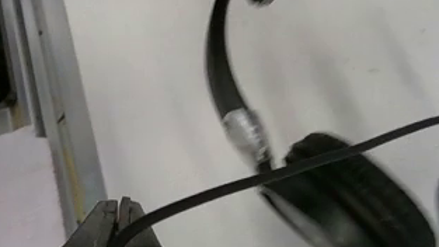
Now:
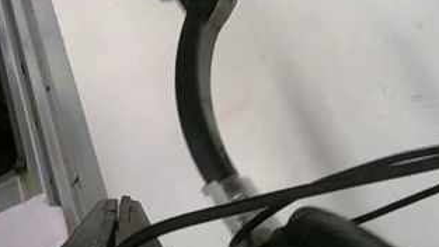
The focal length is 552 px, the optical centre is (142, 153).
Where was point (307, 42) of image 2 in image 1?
[285, 14]
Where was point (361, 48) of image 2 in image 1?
[330, 24]
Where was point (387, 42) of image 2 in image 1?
[353, 22]
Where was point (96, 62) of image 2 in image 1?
[91, 12]
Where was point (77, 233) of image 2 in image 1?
on the gripper
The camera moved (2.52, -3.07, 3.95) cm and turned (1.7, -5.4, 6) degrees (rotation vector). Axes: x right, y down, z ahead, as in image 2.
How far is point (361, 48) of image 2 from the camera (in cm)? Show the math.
Match in image 1: (330, 24)
Lens distortion: small
Without the rotation = (330, 24) rotated by (-1.7, 5.4, -6) degrees = (374, 15)
Disparity in y = 15 - 48 = -33 px
Pixels from centre = 15 - 153 = -138 px
Depth = (focal length * move down - pixels from centre * move ahead) / disparity = (552 * (-3.07) - (-138) * 3.95) / (-33) = (-1694.64 - (-545.1)) / (-33) = -1149.54 / (-33) = 34.8 cm
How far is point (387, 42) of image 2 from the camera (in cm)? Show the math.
Match in image 1: (353, 22)
Lens distortion: small
Without the rotation = (353, 22) rotated by (-1.7, 5.4, -6) degrees = (398, 9)
Disparity in y = 9 - 42 = -33 px
Pixels from centre = 9 - 153 = -144 px
Depth = (focal length * move down - pixels from centre * move ahead) / disparity = (552 * (-3.07) - (-144) * 3.95) / (-33) = (-1694.64 - (-568.8)) / (-33) = -1125.84 / (-33) = 34.1 cm
